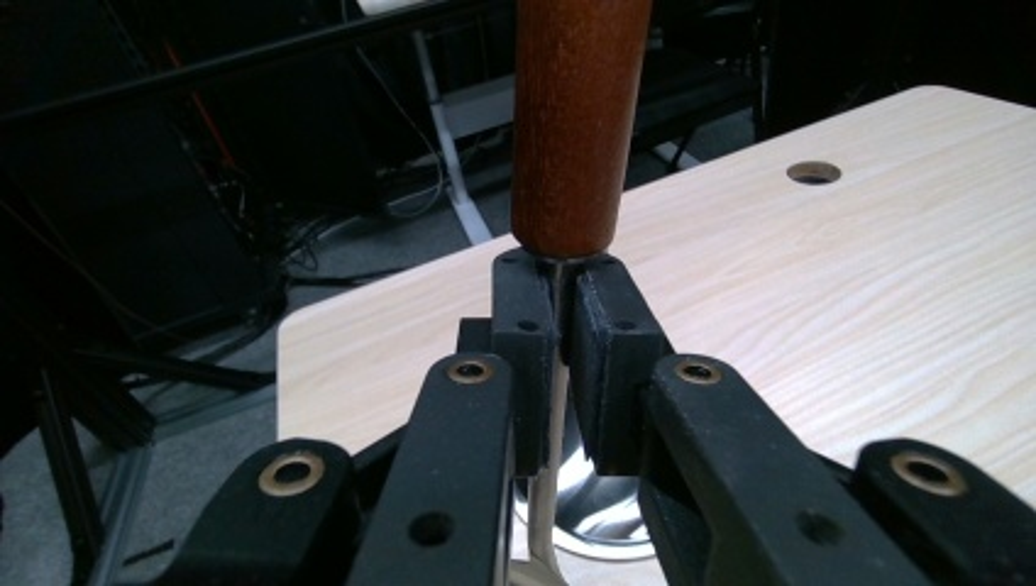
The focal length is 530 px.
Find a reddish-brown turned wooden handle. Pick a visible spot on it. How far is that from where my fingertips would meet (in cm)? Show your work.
Where the fingertips would meet: at (565, 302), depth ≈ 11.2 cm
Reddish-brown turned wooden handle: at (580, 35), depth ≈ 8.0 cm
Forward = object depth - fingertip depth = 8.0 - 11.2 = -3.2 cm
Right of the fingertips ≈ 0.0 cm
Down from the fingertips ≈ -4.1 cm
Distance = √(forward² + right² + down²) = √((-3.2)² + 0.0² + (-4.1)²) = 5.2 cm
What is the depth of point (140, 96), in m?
0.890
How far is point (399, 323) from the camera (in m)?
0.473
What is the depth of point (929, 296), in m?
0.389
